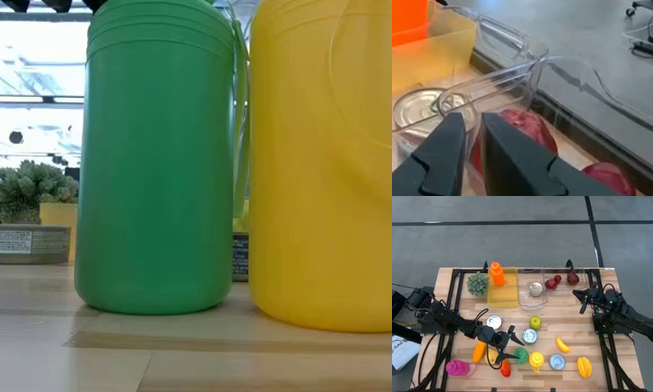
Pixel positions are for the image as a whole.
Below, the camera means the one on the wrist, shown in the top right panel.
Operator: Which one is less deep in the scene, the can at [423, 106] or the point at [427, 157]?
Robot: the point at [427, 157]
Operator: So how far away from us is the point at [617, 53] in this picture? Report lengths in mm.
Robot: 2790 mm
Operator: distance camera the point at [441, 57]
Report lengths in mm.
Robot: 472 mm
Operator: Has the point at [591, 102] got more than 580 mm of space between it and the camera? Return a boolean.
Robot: false
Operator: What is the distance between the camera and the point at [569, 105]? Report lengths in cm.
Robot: 44.2 cm
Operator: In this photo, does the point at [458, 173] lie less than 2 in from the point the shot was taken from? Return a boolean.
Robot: false
